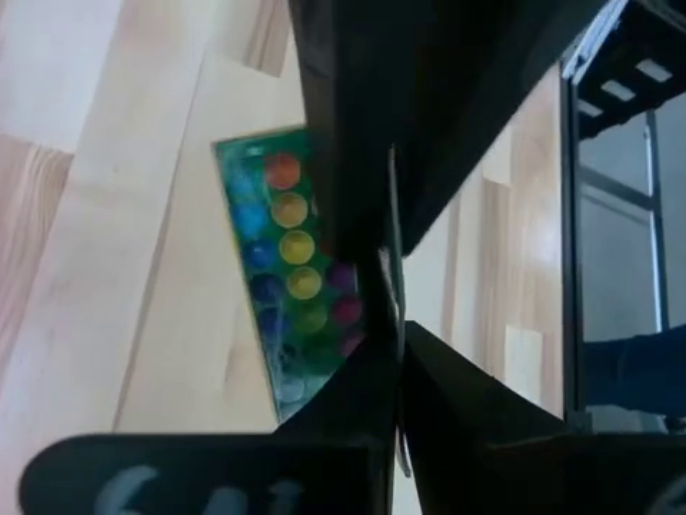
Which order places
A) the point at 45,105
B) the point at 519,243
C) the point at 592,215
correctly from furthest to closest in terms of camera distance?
the point at 592,215, the point at 519,243, the point at 45,105

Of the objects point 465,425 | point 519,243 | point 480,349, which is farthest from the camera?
point 519,243

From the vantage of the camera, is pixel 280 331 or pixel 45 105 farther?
pixel 45 105

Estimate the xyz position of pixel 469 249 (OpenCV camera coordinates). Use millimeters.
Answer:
(84, -5, 306)

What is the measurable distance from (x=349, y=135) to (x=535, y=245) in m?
0.296

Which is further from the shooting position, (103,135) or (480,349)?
(480,349)

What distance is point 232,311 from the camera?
23.1 cm

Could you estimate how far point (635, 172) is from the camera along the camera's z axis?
1.862 metres

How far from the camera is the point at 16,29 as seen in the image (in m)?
0.217

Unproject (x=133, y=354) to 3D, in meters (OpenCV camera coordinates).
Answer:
(-0.094, 0.043, 0.208)

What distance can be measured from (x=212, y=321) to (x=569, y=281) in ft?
0.853

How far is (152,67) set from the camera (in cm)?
24.0

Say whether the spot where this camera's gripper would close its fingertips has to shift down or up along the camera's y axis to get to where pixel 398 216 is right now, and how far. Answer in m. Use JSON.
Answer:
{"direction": "up", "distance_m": 0.028}

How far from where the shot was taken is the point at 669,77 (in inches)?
20.10

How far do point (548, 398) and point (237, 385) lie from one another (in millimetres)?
208

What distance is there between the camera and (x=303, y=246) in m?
0.102

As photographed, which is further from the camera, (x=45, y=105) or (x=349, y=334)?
(x=45, y=105)

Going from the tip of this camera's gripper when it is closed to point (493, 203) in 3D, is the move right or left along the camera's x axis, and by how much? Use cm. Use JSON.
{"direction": "right", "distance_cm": 9.4}

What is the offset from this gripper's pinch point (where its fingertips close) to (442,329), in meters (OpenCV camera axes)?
(0.049, 0.024, 0.173)

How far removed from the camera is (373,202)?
84mm

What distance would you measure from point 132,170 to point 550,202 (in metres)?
0.291

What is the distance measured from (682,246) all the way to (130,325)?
227.0 cm

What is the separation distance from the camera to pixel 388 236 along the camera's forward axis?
0.292ft

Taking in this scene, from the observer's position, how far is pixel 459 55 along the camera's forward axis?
6.5 centimetres

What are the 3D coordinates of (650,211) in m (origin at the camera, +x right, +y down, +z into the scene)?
(1.250, -0.188, 1.845)

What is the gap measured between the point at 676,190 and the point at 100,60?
2324mm

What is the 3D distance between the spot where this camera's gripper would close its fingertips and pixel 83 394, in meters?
0.155
